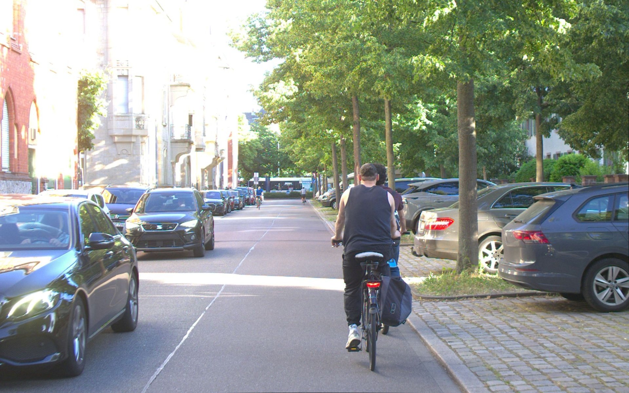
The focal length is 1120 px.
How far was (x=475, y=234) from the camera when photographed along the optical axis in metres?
15.7

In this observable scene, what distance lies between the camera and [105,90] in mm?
48830

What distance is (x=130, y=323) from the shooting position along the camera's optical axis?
11.9 m

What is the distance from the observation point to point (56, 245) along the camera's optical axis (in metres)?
10.9

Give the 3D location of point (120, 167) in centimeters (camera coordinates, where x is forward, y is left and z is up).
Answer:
(5905, 1009, 132)

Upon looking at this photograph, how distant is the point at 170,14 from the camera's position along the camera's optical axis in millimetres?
65603

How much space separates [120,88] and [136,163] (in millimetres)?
3994

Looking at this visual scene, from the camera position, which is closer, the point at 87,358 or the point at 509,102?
the point at 87,358

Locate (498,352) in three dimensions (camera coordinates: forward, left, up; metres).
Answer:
(10.17, -1.69, -1.44)

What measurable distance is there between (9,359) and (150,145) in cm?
5111

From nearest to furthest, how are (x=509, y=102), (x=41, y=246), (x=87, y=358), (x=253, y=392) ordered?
(x=253, y=392), (x=87, y=358), (x=41, y=246), (x=509, y=102)

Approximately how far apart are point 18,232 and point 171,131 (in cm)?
5415

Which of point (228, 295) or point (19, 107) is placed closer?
point (228, 295)

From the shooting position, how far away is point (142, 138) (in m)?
58.9

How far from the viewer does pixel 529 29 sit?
14.5 meters

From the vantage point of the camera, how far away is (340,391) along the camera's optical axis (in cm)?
856

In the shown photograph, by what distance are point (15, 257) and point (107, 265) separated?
97 centimetres

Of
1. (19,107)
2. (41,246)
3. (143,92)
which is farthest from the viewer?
(143,92)

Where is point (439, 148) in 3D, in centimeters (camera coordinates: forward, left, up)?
(6084, -690, 237)

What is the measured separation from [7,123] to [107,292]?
21.3m

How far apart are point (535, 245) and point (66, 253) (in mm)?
5592

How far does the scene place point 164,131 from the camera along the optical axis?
6455 centimetres
